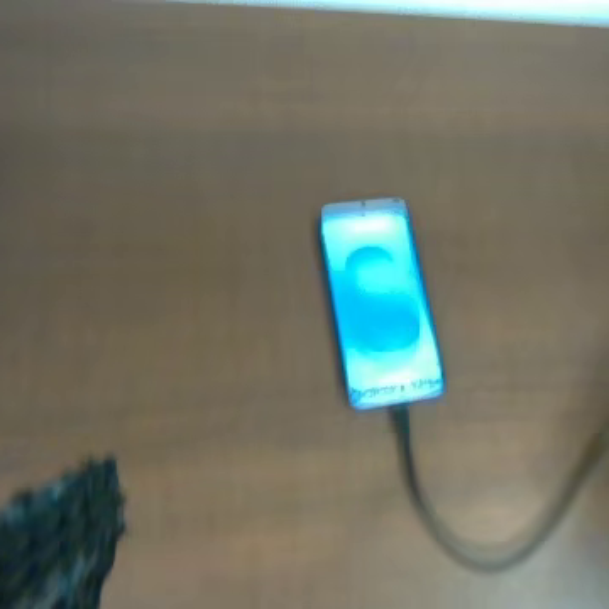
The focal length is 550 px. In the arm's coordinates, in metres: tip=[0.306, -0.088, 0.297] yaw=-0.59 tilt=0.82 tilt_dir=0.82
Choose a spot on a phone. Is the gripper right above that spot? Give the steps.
Phone: at (388, 344)
Going straight down, the gripper lands at: (306, 504)
Offset right in the picture ≈ 0.056 m
Offset up in the picture ≈ 0.114 m
Picture right, in the arm's axes = (cos(yaw), sin(yaw)) = (cos(-0.59), sin(-0.59)) = (0.831, -0.556)
Picture up, in the arm's axes = (-sin(yaw), cos(yaw)) = (0.556, 0.831)
Move = offset right · picture right + offset up · picture up = 0.056 · (0.831, -0.556) + 0.114 · (0.556, 0.831) = (0.110, 0.064) m
Target = tip + move = (0.306, -0.088) + (0.110, 0.064) = (0.416, -0.024) m
Distance to move = √(0.110² + 0.064²) = 0.127 m
Lined up (within 0.02 m)? 0.127 ≥ 0.02, so no
